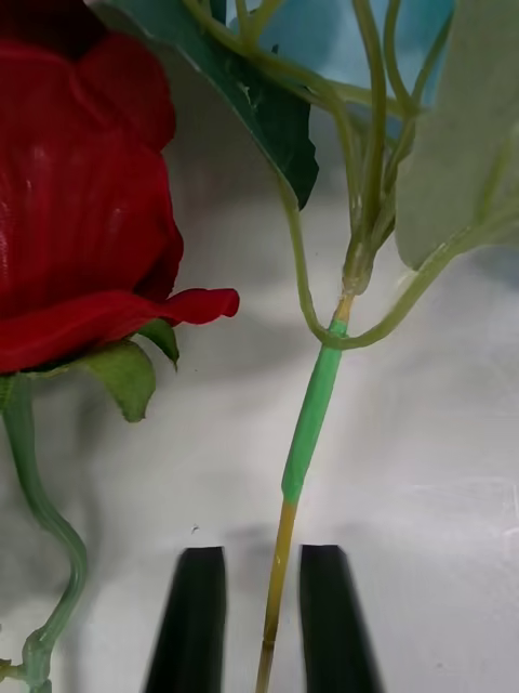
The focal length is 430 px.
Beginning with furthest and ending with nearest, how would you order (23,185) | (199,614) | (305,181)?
(305,181) > (199,614) > (23,185)

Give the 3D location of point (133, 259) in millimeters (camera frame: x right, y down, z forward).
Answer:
(-21, -15, 72)

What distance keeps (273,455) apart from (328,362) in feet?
0.09

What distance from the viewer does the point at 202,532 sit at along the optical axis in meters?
0.12

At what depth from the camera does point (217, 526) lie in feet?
0.38

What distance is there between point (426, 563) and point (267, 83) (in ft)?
0.42

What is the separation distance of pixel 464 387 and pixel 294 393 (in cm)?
4.4

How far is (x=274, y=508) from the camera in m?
0.11

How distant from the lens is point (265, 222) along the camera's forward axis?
107mm

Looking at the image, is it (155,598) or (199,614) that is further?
(155,598)

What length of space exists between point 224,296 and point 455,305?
0.06 meters

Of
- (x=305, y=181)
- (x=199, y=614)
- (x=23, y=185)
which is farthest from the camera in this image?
(x=305, y=181)

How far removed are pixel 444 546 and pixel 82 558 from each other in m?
0.10

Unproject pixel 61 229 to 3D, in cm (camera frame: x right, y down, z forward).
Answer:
(-2.8, -1.7, 6.1)

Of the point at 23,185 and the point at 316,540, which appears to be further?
the point at 316,540

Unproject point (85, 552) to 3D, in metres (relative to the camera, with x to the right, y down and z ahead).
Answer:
(-0.046, 0.056, 0.116)

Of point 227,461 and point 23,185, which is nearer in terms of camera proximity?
point 23,185

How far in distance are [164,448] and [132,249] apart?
6.0 cm

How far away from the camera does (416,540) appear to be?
0.11 metres

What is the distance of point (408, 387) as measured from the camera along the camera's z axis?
4.34 inches

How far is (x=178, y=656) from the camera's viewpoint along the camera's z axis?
7.1 cm

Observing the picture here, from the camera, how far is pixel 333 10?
0.318 feet

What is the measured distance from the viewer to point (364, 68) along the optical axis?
0.326 ft
